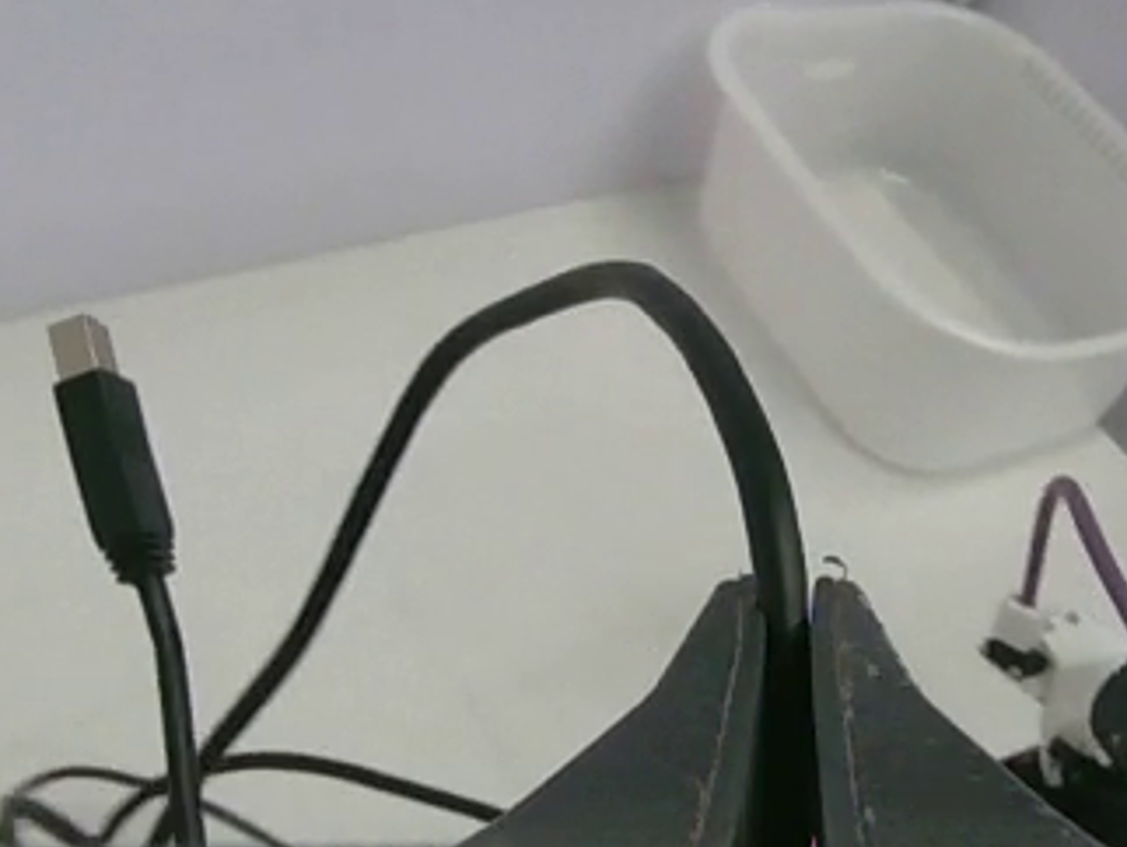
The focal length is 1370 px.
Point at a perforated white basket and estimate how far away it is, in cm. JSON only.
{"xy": [950, 236], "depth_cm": 109.4}
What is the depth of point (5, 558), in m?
0.684
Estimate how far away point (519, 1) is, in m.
0.822
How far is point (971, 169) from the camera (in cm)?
109.6
